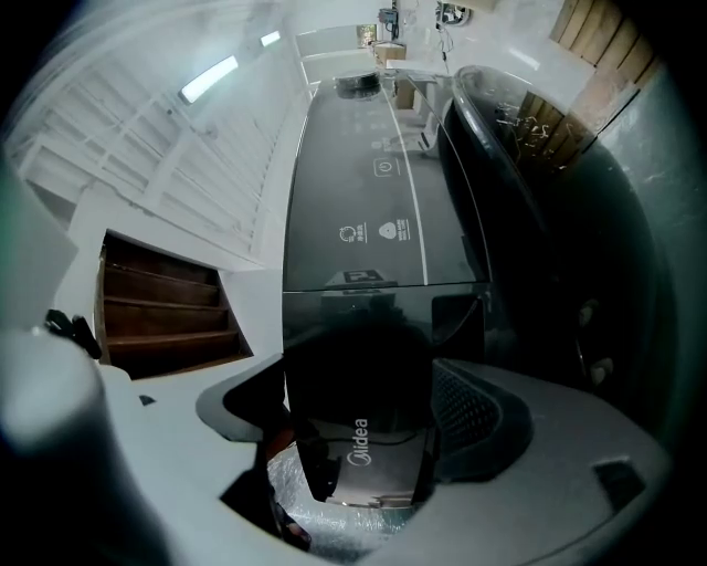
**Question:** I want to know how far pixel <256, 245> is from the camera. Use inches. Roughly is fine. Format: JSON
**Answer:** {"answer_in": 96}

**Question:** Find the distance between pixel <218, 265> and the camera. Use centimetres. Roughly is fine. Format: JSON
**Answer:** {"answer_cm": 154}

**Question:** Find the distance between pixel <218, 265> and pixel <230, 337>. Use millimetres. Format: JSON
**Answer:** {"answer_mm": 786}

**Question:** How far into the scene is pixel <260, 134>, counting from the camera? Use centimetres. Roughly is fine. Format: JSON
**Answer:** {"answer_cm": 231}

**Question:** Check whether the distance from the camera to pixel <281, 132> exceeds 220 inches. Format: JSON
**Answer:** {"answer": false}

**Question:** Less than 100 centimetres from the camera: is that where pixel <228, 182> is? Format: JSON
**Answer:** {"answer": false}

